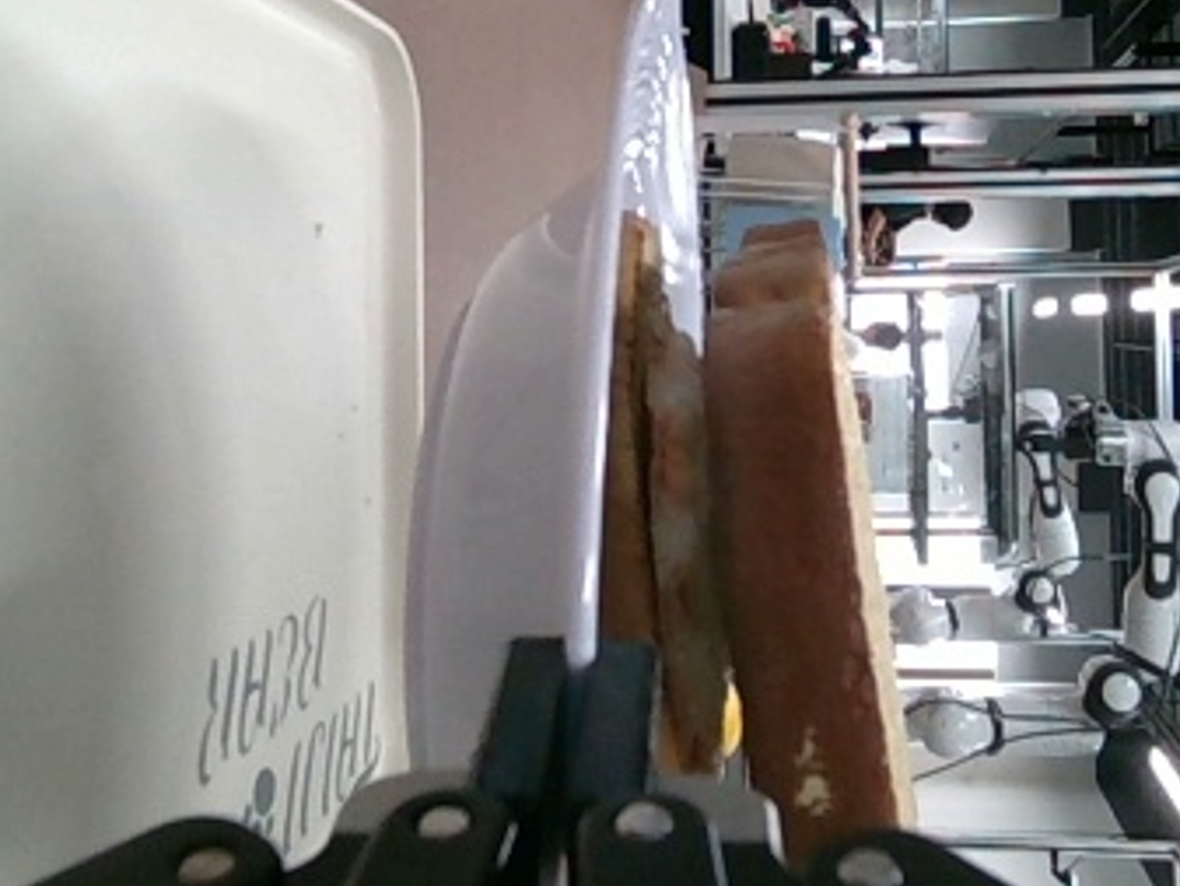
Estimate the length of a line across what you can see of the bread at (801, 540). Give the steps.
Real size ≈ 2.1 cm
Opposite edges: (714, 553), (870, 531)
Apparent size = √((870 - 714)² + (553 - 531)²) = 158 px
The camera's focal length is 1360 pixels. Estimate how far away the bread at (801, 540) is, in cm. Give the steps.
Depth = focal length · real size / apparent size = 1360 · 2.1 / 158 = 18.1 cm
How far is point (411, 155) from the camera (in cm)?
47.5
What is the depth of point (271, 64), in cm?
37.8
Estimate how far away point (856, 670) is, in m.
0.168
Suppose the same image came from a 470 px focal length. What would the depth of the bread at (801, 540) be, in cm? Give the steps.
Depth = focal length · real size / apparent size = 470 · 2.1 / 158 = 6.2 cm
